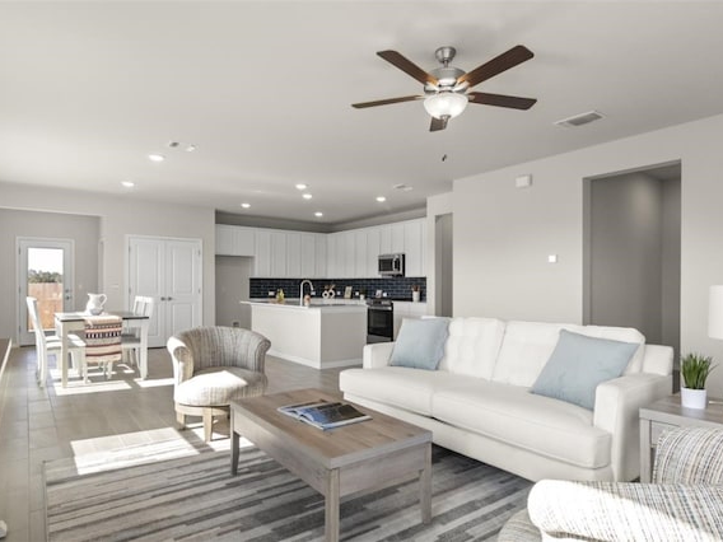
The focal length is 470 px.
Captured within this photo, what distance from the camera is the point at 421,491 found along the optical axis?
7.48 feet

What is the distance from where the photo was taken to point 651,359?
2.83 meters

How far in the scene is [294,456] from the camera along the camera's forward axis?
2200 millimetres

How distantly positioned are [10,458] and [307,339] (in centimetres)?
379

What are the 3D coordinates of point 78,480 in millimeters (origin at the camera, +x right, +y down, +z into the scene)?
(-1663, 1230, 2747)

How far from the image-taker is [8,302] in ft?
25.3

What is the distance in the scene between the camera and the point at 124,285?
7719 millimetres

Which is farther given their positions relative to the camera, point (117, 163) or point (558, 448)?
point (117, 163)

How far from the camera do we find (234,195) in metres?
7.42

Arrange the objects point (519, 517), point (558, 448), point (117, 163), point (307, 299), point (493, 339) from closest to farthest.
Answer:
point (519, 517) → point (558, 448) → point (493, 339) → point (117, 163) → point (307, 299)

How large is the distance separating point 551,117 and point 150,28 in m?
3.09

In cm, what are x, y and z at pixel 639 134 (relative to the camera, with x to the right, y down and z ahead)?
(262, -129, 439)

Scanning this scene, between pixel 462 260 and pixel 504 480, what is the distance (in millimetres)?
3744

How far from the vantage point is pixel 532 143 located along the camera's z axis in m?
4.67

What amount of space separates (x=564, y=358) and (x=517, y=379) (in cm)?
47

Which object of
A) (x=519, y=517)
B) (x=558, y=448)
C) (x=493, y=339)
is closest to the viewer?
(x=519, y=517)

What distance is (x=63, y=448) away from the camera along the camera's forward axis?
129 inches

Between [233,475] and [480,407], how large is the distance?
1528mm

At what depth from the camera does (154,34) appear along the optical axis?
2.61m

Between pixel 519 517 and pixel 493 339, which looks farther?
pixel 493 339

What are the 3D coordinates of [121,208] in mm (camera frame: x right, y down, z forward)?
(-3944, -1037, 7687)

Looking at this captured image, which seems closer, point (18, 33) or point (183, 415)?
point (18, 33)

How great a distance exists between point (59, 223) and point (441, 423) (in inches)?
314
